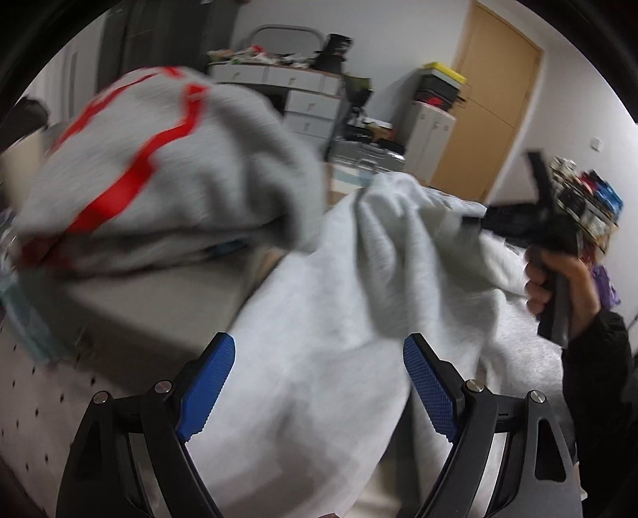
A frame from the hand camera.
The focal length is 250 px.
camera-to-surface at (438,128) distance ... 1.263 meters
depth at the surface at (398,411) ... 0.138 meters
closer to camera (the surface at (400,269) vs the surface at (210,355)) ... The surface at (210,355)
the surface at (393,253) to the surface at (400,269) straight line ... 0.020 meters
distant one of the surface at (414,295), the surface at (118,299) ... The surface at (414,295)
